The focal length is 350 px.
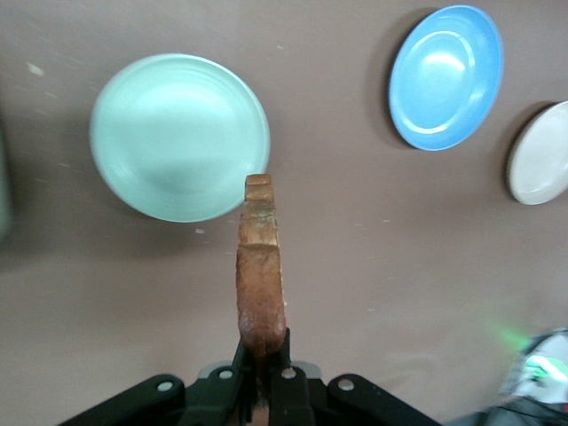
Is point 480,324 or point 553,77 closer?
point 553,77

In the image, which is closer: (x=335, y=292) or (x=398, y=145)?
(x=398, y=145)

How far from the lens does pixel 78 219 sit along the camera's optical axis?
1.385ft

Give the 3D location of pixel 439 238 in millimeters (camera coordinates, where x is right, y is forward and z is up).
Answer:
(295, 660, -42)

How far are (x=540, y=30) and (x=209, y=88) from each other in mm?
538

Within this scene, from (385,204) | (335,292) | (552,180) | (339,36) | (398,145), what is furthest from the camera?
(552,180)

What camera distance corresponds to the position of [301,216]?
0.533 m

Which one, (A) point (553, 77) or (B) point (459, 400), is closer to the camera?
(A) point (553, 77)

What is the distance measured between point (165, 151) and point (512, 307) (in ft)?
2.926

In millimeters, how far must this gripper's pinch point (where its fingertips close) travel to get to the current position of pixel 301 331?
492

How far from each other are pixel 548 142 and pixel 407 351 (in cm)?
51.6

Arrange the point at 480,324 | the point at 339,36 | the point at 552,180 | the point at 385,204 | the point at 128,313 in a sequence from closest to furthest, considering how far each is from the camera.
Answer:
the point at 339,36 < the point at 128,313 < the point at 385,204 < the point at 552,180 < the point at 480,324

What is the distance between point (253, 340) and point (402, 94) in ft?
1.509

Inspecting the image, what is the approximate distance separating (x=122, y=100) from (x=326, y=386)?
0.373 metres

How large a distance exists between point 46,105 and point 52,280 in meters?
0.219

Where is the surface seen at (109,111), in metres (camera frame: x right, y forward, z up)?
(-0.194, 0.372, 0.115)

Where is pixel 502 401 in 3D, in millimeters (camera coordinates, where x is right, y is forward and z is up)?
(671, 1060, -575)

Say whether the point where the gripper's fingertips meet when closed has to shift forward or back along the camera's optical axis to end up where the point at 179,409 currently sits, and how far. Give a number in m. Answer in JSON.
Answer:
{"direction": "back", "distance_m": 0.056}

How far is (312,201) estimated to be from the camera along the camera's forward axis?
0.530 metres

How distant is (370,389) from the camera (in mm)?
107

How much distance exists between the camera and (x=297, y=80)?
448mm

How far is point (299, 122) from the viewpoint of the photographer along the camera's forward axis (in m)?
0.471

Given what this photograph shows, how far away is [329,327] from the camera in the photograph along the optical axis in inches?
25.79

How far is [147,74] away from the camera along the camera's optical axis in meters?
0.372

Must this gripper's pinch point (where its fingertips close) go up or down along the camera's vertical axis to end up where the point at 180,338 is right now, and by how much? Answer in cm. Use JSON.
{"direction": "down", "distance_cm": 13.2}

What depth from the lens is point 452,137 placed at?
55.4cm

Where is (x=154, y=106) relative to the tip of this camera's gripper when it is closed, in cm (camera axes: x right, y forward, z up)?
(-14.2, 23.2, 18.9)
